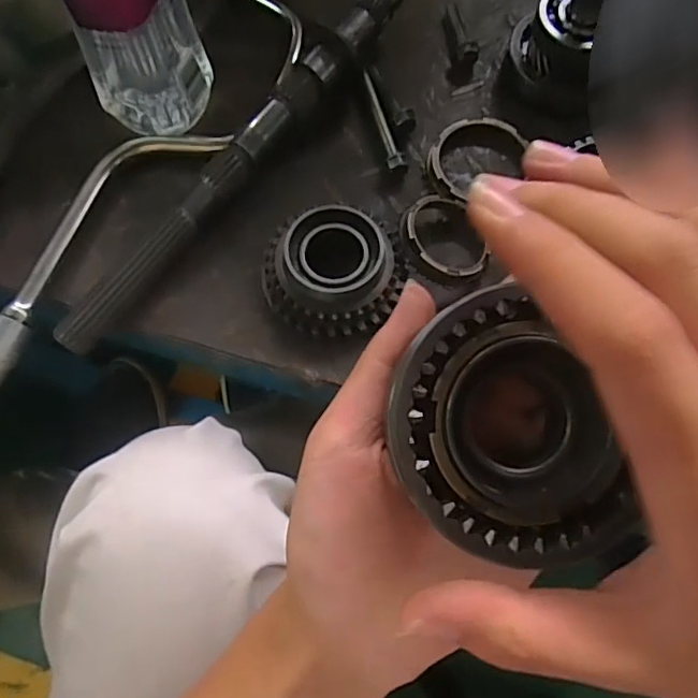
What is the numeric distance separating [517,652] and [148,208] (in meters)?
0.304

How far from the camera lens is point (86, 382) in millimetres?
754

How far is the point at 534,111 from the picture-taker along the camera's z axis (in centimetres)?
37.7

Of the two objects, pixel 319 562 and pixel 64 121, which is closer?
pixel 319 562

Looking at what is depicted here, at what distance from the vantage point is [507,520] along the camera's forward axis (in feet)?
0.574

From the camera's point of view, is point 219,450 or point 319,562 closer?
point 319,562

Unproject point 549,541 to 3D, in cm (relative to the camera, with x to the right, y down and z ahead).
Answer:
(5.7, 5.5, 17.2)

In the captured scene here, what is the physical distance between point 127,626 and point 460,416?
176mm

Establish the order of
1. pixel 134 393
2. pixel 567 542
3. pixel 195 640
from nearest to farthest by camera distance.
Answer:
1. pixel 567 542
2. pixel 195 640
3. pixel 134 393

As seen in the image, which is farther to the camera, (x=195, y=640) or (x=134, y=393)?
(x=134, y=393)

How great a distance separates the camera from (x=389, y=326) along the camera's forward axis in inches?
7.64

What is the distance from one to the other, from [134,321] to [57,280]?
5.0 cm

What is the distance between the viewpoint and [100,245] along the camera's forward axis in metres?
0.337

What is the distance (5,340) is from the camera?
1.000ft

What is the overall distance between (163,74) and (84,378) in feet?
1.674

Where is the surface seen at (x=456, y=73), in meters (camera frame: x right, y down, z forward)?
(0.069, -0.175, 0.382)

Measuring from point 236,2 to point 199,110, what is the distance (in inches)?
3.72

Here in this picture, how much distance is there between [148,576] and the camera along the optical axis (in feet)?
0.840

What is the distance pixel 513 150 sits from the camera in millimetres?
357

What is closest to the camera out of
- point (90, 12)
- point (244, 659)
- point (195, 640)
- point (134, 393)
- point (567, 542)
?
point (567, 542)

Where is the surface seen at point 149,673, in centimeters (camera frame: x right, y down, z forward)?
(-8.3, 13.6, 25.1)

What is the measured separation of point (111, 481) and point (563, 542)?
0.658 ft

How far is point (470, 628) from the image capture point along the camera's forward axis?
132 millimetres
